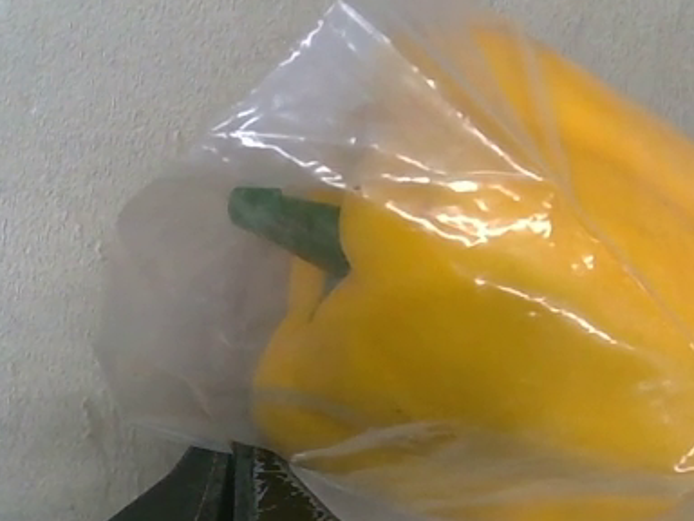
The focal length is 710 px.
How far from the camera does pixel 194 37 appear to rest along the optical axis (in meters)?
0.14

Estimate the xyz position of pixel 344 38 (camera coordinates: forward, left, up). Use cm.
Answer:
(15.4, 0.1, 4.7)

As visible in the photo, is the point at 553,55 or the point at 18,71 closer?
the point at 18,71

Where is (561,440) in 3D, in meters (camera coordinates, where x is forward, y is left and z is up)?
(0.152, -0.045, -0.038)

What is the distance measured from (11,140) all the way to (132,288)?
0.122 feet

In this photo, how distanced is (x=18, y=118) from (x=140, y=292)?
0.04m

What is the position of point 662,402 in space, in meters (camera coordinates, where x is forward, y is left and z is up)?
(0.158, -0.068, -0.031)

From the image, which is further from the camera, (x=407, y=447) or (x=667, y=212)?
(x=667, y=212)

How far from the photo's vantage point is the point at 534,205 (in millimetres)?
149

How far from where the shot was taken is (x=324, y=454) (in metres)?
0.14

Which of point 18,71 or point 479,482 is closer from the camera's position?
point 18,71

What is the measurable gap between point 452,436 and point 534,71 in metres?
0.08

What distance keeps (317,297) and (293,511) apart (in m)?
0.06

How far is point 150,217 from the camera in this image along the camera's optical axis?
0.14 m

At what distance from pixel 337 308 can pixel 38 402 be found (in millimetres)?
64

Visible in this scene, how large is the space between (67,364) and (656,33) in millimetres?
155

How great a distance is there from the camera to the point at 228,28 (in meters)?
0.15

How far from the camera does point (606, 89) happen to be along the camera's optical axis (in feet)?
0.56

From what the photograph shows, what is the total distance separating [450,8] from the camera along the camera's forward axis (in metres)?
0.16

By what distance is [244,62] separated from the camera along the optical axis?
0.15 meters

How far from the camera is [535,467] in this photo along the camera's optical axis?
15.5 centimetres
